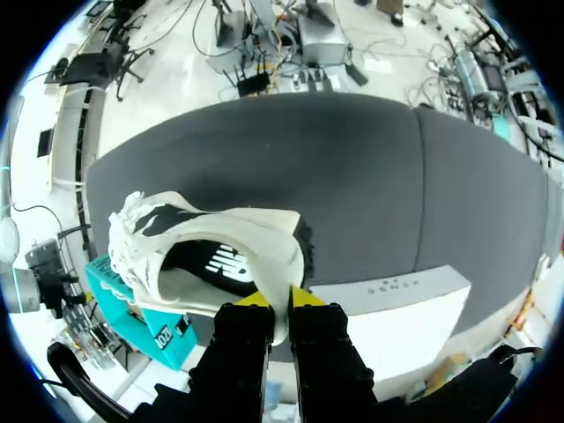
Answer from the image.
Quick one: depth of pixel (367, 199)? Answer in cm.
about 32.9 centimeters
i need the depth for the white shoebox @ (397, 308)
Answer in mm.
about 252 millimeters
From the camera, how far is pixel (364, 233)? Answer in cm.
about 34.1 centimeters
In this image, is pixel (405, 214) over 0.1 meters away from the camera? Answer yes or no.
yes
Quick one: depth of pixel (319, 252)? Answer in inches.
about 14.3 inches
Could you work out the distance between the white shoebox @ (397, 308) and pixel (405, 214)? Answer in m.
about 0.186 meters
